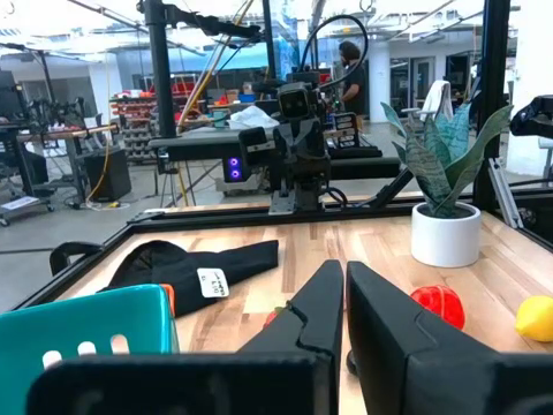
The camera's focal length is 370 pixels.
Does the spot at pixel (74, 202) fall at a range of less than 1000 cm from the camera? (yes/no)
Yes.
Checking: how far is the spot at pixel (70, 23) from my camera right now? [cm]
About 478.4 cm.
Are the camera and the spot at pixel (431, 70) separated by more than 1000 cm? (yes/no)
No.
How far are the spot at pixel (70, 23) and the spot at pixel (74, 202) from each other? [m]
About 2.277 m.
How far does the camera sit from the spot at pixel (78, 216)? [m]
About 3.822 m.
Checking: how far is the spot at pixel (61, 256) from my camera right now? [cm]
About 65.3 cm.
